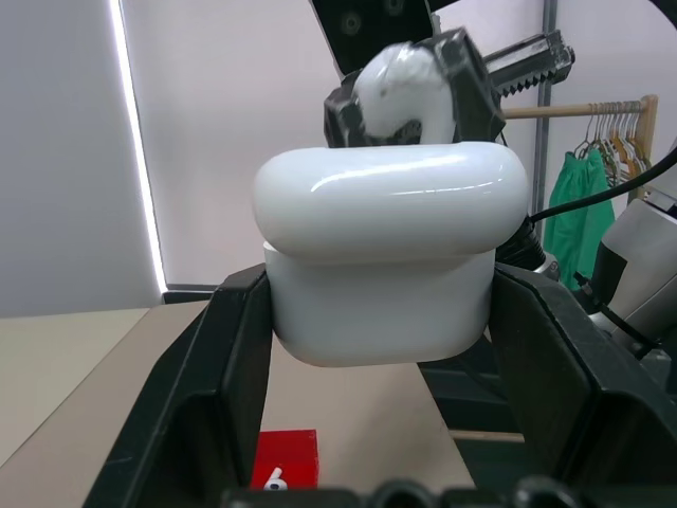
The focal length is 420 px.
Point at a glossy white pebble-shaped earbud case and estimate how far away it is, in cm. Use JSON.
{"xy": [382, 235], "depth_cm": 7.4}
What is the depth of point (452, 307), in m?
0.088
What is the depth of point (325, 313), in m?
0.089
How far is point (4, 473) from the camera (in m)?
0.351
